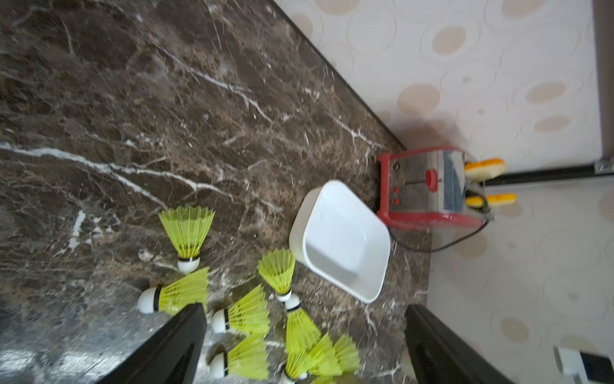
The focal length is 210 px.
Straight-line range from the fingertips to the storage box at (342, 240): 41.1 cm.
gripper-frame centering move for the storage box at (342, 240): Right 8.8 cm and down 22.8 cm.
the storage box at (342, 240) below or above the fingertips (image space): Above.
